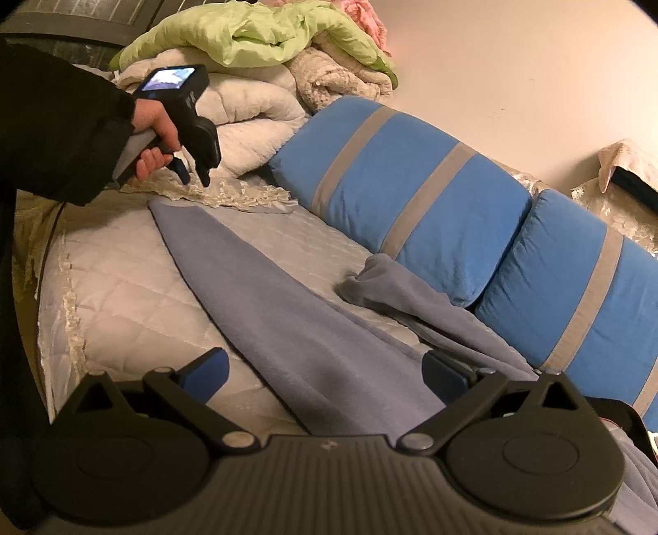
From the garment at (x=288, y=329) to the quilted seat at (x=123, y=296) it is 14.0 centimeters.
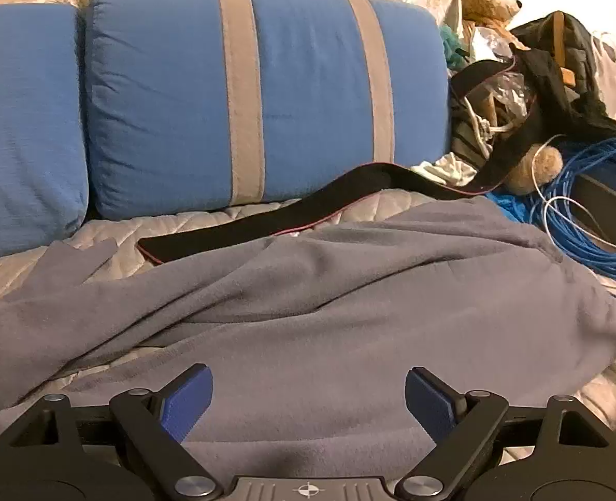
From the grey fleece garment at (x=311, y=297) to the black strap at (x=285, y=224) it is 16.0 centimeters.
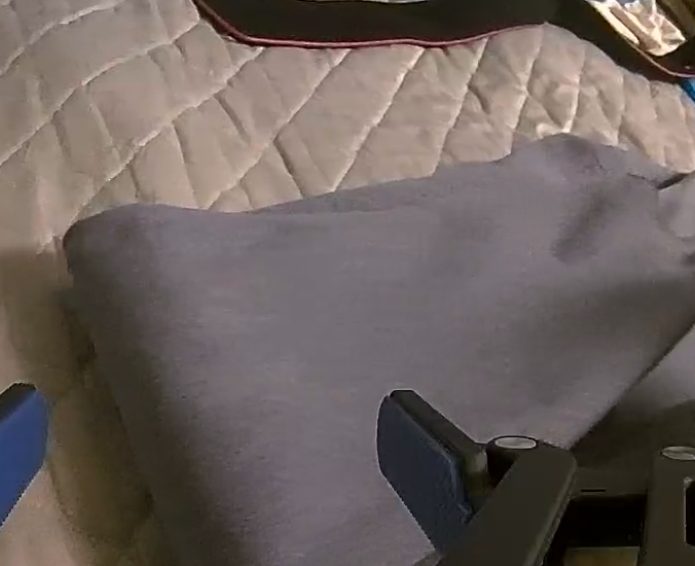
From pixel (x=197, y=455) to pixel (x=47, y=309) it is 9.0 centimeters.
